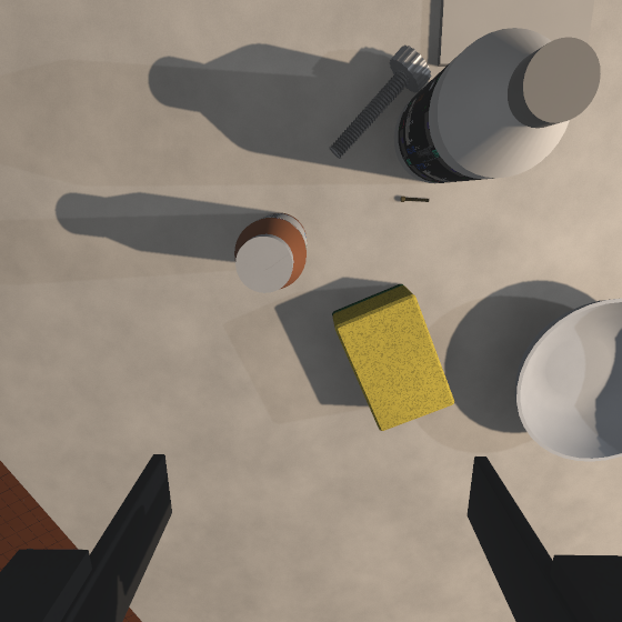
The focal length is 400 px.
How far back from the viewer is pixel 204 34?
28.5 centimetres

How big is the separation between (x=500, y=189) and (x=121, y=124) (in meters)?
0.294

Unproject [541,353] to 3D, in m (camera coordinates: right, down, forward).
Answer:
(0.201, 0.037, 0.350)

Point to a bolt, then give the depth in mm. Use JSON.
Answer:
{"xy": [413, 199], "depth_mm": 314}

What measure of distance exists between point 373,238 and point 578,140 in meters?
0.169

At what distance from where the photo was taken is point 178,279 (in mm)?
334

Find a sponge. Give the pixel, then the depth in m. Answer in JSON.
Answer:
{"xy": [393, 357], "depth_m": 0.310}

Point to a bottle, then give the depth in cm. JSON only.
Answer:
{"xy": [497, 107], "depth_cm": 17.9}

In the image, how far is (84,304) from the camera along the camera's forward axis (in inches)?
13.37

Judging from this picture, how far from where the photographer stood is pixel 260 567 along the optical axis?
41.9 centimetres

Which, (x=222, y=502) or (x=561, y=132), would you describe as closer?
(x=561, y=132)

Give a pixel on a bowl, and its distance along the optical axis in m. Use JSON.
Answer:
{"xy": [575, 383], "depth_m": 0.358}

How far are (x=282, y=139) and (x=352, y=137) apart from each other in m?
0.054

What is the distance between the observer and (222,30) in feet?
0.934

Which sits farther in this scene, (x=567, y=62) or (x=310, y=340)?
(x=310, y=340)

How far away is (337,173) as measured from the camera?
1.023 feet

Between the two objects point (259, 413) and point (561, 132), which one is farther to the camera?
point (259, 413)

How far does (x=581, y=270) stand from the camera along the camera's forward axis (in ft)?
1.096

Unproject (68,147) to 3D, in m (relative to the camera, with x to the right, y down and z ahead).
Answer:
(-0.184, -0.124, 0.305)

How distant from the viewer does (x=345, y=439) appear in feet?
1.238

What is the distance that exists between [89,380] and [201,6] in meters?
0.310
